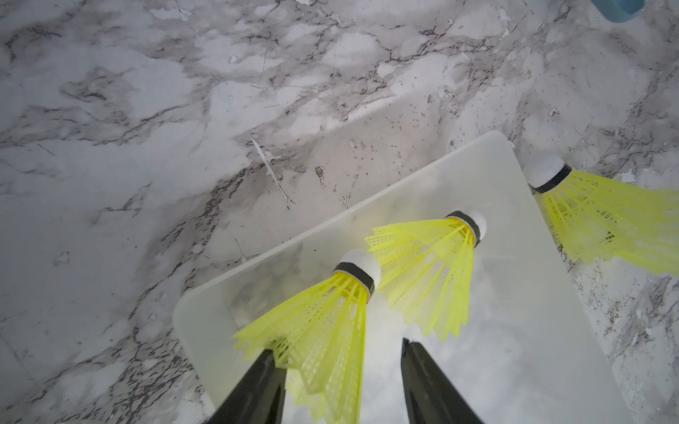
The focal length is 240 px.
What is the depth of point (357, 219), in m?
0.16
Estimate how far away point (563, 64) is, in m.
0.22
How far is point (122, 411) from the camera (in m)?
0.12
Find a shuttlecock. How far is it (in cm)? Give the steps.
Location: (609, 218)
Opposite edges: (589, 261), (613, 180)
Apparent size = sqrt((613 - 589)^2 + (261 - 180)^2) = 84 px
Actual size: about 6.0 cm
Distance = focal length * actual size / apparent size = 240 * 6.0 / 84 = 17.1 cm
